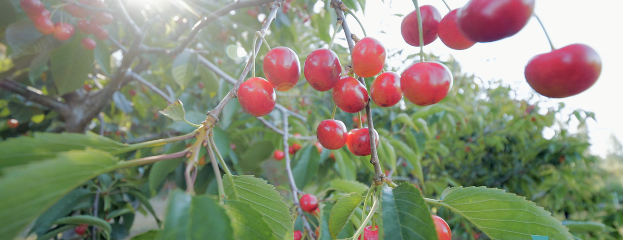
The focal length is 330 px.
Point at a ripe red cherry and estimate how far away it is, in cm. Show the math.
Location: (564, 71)
Endpoints: (526, 79), (600, 62)
Apparent span = √((600 - 526)² + (79 - 62)²) = 76 px
Real span ≈ 2.4 cm
Depth = focal length · real span / apparent span = 330 · 2.4 / 76 = 10.4 cm
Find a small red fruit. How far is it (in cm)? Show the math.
Location: (426, 82)
Endpoints: (400, 87), (452, 78)
Apparent span = √((452 - 400)² + (87 - 78)²) = 53 px
Real span ≈ 1.9 cm
Depth = focal length · real span / apparent span = 330 · 1.9 / 53 = 11.8 cm
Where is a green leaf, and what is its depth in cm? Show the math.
Location: (70, 66)
Endpoints: (63, 94), (78, 38)
Apparent span = √((78 - 63)² + (94 - 38)²) = 58 px
Real span ≈ 6.2 cm
Depth = focal length · real span / apparent span = 330 · 6.2 / 58 = 35.3 cm
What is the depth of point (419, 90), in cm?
11.7
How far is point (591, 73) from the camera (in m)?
0.10
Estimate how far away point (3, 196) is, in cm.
8.4
